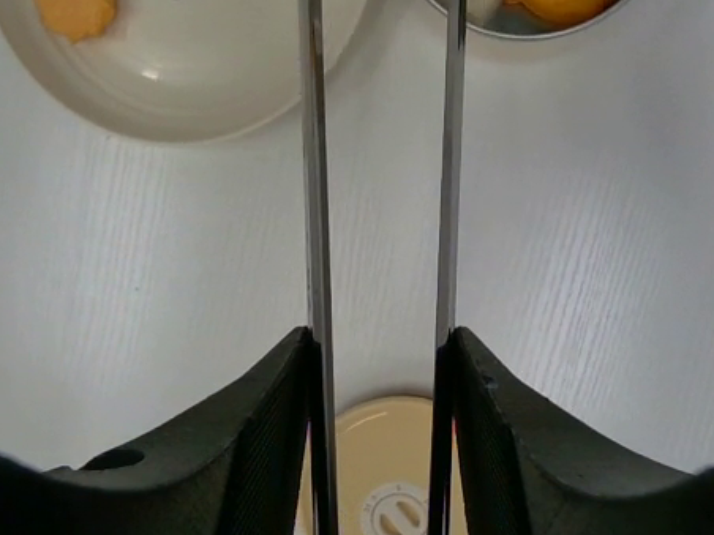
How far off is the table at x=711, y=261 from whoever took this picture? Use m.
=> 0.300 meters
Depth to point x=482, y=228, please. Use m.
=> 0.314 meters
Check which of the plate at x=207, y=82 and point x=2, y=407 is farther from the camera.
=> point x=2, y=407
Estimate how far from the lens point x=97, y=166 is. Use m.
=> 0.340 meters
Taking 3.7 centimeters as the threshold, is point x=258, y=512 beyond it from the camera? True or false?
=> true
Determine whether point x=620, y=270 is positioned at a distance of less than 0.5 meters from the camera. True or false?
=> true
